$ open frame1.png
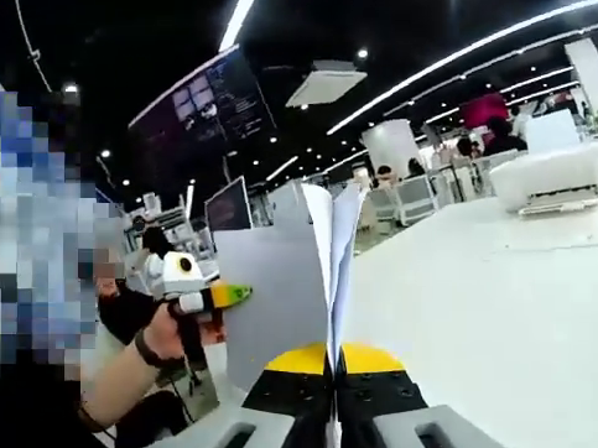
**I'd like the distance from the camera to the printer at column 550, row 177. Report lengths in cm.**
46.1 centimetres

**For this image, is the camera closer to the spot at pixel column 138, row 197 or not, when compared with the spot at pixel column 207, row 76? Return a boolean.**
false

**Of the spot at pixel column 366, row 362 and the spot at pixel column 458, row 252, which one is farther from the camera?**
the spot at pixel column 458, row 252

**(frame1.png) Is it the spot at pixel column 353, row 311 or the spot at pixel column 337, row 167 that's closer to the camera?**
the spot at pixel column 353, row 311

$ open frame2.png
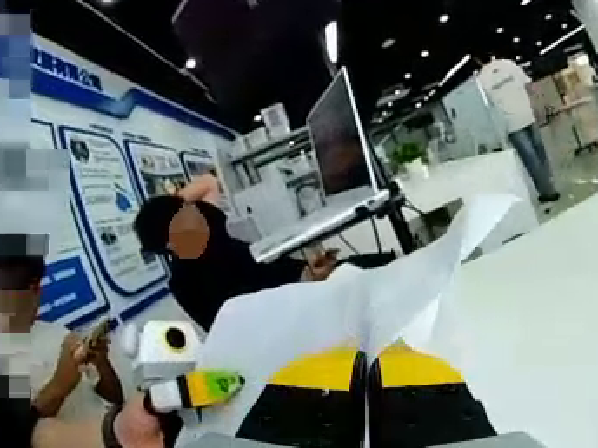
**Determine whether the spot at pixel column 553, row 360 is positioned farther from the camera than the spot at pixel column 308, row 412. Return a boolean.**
true

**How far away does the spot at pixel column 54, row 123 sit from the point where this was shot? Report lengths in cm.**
174.9 centimetres

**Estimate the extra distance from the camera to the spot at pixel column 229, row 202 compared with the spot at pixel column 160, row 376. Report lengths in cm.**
410.9 centimetres

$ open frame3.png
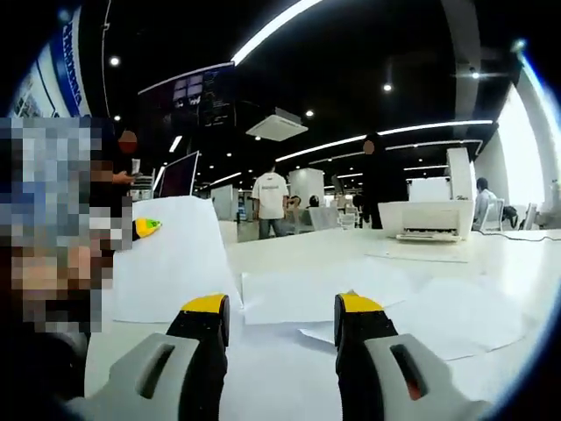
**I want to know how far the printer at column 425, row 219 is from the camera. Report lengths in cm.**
55.6 centimetres

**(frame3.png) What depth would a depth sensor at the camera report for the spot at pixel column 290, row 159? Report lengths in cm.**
516.9 centimetres

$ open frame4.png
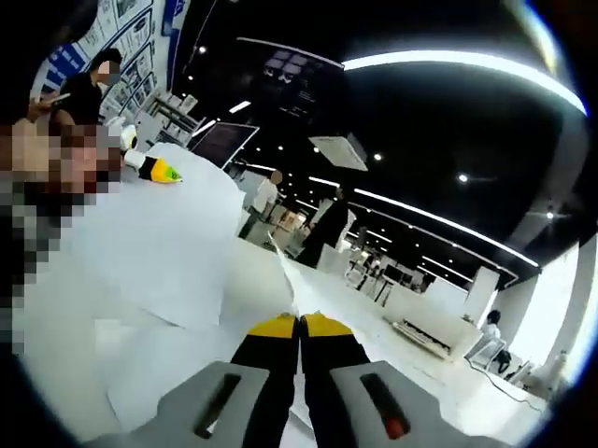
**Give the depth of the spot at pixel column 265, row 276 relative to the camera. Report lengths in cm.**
43.9 centimetres

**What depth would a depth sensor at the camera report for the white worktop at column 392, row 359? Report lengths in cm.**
29.6 centimetres

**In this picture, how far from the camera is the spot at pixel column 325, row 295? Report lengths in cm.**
55.9 centimetres

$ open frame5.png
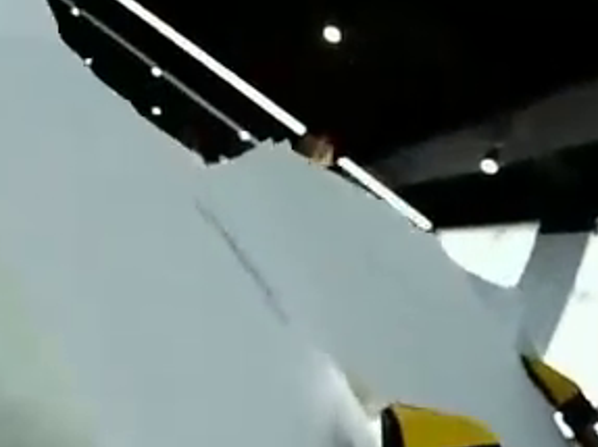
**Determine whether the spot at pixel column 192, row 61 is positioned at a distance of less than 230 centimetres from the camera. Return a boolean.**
false

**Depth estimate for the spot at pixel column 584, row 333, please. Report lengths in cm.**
254.6 centimetres

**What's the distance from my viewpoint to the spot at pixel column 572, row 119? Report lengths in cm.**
246.8 centimetres

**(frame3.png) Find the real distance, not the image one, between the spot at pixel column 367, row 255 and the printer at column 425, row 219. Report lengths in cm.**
36.7 centimetres

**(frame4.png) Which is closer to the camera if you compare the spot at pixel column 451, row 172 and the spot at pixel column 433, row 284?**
the spot at pixel column 433, row 284

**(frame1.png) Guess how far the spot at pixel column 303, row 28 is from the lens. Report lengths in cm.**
225.7 centimetres

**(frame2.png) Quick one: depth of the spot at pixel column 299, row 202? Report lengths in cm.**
499.8 centimetres

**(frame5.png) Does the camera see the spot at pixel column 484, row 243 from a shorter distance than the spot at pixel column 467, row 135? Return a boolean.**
false

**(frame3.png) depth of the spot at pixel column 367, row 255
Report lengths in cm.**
43.6 centimetres

